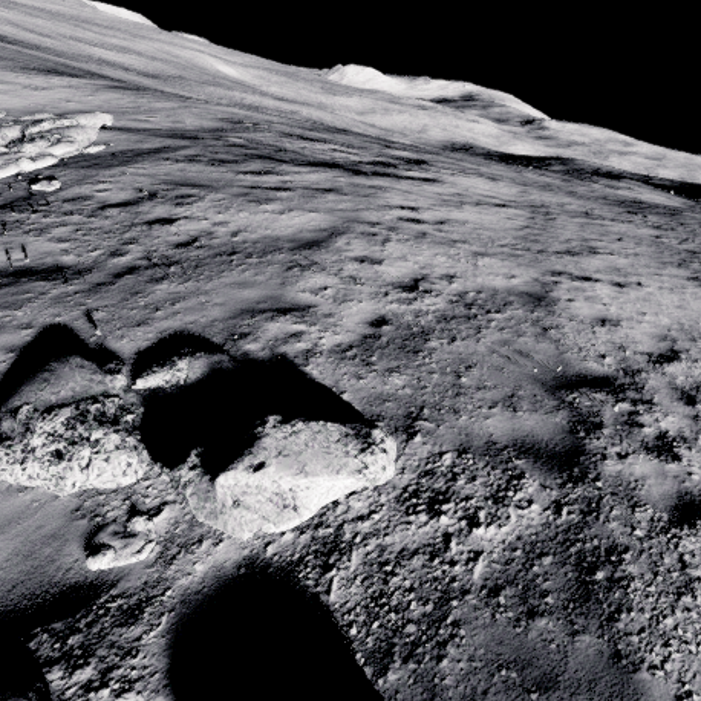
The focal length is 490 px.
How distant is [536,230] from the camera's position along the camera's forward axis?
12992 millimetres

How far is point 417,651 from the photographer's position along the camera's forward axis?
11.7 ft

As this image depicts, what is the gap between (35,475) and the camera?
445cm

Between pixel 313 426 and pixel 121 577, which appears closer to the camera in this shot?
pixel 121 577

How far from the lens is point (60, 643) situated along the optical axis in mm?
3567

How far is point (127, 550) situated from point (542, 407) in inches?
170

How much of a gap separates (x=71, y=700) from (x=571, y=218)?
1720 centimetres

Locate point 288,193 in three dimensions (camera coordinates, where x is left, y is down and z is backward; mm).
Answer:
(1480, -3811, -11437)

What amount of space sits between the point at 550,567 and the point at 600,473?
1244 millimetres

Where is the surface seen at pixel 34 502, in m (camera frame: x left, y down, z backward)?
(2.70, 1.27, -4.42)

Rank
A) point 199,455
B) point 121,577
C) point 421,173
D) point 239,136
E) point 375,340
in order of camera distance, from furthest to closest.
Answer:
point 421,173 → point 239,136 → point 375,340 → point 199,455 → point 121,577

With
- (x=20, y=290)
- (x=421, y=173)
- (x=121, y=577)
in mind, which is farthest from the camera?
(x=421, y=173)

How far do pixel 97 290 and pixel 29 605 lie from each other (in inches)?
185

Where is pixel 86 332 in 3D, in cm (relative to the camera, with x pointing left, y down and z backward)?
(334, -26, -629)

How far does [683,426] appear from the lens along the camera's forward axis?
5794 millimetres

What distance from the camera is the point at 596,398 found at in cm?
591

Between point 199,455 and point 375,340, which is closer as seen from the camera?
point 199,455

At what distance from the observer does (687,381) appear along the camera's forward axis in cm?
678

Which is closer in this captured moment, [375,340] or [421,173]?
[375,340]

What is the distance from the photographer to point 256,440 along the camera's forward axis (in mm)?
4385

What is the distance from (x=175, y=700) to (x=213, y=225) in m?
7.79

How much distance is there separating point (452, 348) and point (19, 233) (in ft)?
25.5

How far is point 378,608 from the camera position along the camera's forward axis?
3795 mm
